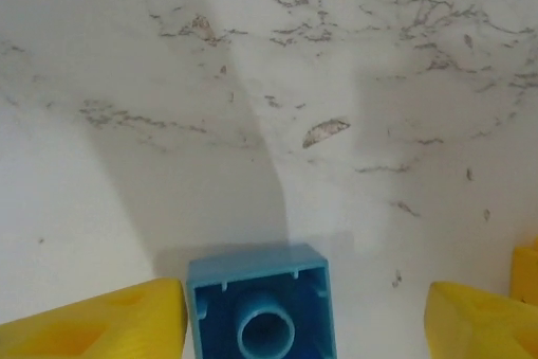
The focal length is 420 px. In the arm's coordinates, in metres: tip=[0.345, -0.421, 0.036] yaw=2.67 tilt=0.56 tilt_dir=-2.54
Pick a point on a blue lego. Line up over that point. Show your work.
Blue lego: pixel (263, 344)
Spot straight below the gripper: (300, 295)
Offset right in the picture ≈ -0.009 m
Offset up in the picture ≈ -0.010 m
Picture right, in the arm's axes = (cos(yaw), sin(yaw)) = (cos(2.67), sin(2.67)) = (-0.891, 0.454)
Picture up, in the arm's axes = (-sin(yaw), cos(yaw)) = (-0.454, -0.891)
Move = offset right × picture right + offset up × picture up = -0.009 × (-0.891, 0.454) + (-0.010) × (-0.454, -0.891) = (0.013, 0.005) m
Target = tip + move = (0.345, -0.421) + (0.013, 0.005) = (0.358, -0.416) m
Distance to move = √(0.013² + 0.005²) = 0.014 m
Lined up before the move (within 0.02 m)? 0.014 < 0.02, so yes
